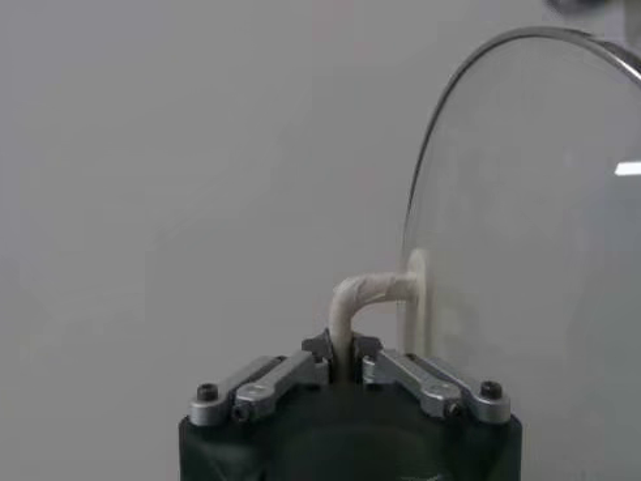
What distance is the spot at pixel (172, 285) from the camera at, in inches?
22.1 inches
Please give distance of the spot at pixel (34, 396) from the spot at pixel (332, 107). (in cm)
56.7 centimetres
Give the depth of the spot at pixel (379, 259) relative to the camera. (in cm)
54.2 centimetres
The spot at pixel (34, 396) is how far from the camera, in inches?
23.2 inches
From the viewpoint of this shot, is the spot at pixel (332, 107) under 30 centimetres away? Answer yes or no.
No
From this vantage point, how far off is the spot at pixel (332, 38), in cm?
53.3 centimetres
